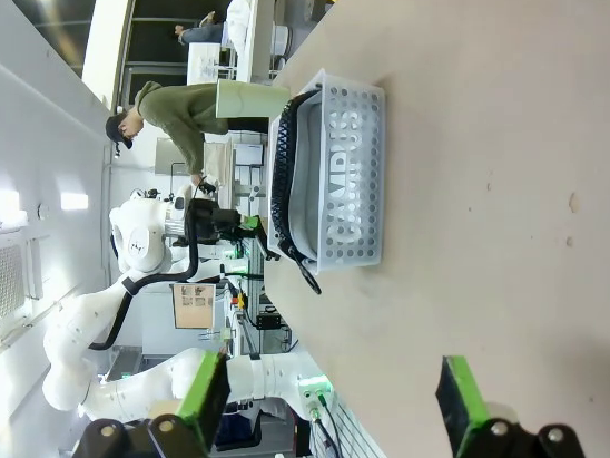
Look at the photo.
Which is nearer to the camera, would you say: the basket at (337, 181) or pixel (85, 167)?
the basket at (337, 181)

I want to know how far pixel (355, 450) is from the camera.
0.77 meters

Measure the straight-line distance from the basket at (337, 181) to pixel (316, 204).
0.04 meters

When you look at this picture and think about how far things are from the camera, which would you say is nearer, pixel (48, 108) or pixel (126, 60)?
pixel (48, 108)

What is the direct line distance between pixel (355, 450) and pixel (375, 261)?
0.56 meters

Estimate the real-world distance between pixel (126, 60) and pixel (48, 108).
1.93 meters

How far is it from pixel (186, 9) over to pixel (85, 167)?
2.40 meters

Report the depth value at pixel (186, 9).
4.52 meters

